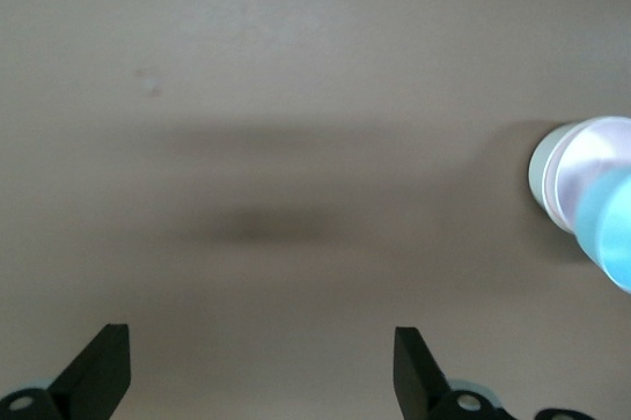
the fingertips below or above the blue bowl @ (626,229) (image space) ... Below.
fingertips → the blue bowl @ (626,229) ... 35.3 cm.
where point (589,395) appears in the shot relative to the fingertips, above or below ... Below.
